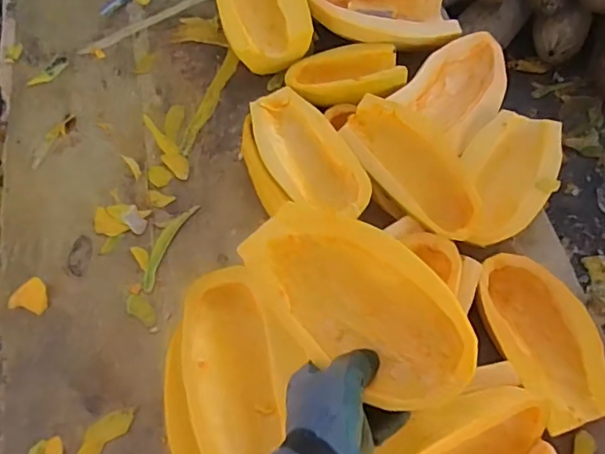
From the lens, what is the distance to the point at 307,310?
472 mm

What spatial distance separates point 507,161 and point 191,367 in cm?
45.8

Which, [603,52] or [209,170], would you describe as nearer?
[209,170]

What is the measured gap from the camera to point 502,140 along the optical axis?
2.280 ft

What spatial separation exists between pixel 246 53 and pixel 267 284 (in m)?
0.39

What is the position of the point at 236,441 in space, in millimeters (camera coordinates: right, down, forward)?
(-63, 202, 524)

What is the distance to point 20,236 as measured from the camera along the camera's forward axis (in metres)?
0.67

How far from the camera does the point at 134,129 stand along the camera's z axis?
0.73m

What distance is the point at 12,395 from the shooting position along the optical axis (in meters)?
0.60

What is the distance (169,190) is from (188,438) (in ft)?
1.06

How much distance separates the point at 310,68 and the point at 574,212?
2.162 feet

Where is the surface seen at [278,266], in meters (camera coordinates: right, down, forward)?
(-0.022, 0.034, 0.473)

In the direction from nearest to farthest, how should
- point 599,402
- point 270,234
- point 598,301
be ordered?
point 270,234
point 599,402
point 598,301

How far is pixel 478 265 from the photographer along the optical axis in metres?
0.61

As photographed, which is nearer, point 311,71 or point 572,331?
point 572,331

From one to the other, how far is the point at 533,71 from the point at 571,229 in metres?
0.37

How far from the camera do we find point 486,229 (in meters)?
0.65

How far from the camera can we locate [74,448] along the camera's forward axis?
1.909ft

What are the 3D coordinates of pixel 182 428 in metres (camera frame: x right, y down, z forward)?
(-0.113, 0.187, 0.514)

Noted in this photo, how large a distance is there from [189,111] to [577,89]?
2.854 ft

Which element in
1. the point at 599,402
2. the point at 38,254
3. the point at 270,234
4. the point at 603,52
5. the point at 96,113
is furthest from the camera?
the point at 603,52

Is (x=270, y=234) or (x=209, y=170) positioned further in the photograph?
(x=209, y=170)

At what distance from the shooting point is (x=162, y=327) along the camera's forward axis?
2.090 feet
